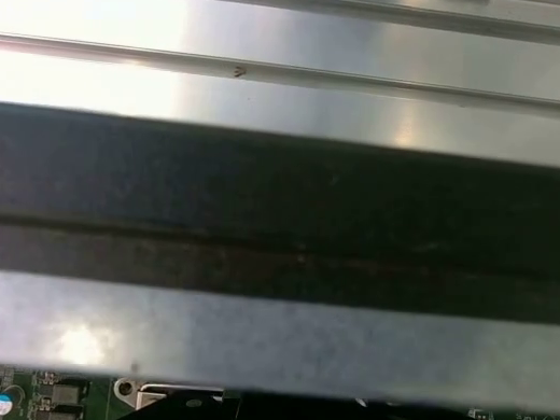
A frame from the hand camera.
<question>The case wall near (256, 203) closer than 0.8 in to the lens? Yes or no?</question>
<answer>no</answer>
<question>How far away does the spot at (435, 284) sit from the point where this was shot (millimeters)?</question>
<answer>Somewhere near 41 mm.</answer>
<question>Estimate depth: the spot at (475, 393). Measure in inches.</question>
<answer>It's about 1.3 in away.</answer>
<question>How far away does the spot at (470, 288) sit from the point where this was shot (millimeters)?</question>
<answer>I'd estimate 41 mm.</answer>
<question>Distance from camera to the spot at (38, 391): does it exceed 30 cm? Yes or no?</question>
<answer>no</answer>
